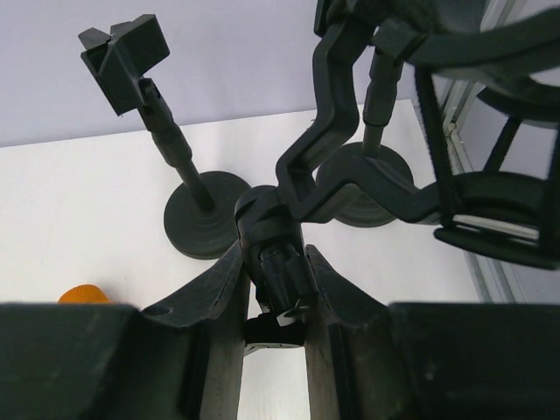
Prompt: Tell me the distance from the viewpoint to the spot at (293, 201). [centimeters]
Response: 9.6

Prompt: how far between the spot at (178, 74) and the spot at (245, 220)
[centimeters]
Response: 36.0

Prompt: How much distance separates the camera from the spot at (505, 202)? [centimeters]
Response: 6.2

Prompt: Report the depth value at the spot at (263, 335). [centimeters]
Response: 11.7

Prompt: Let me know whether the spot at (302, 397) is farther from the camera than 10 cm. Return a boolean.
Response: True

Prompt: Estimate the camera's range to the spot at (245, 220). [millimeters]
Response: 108

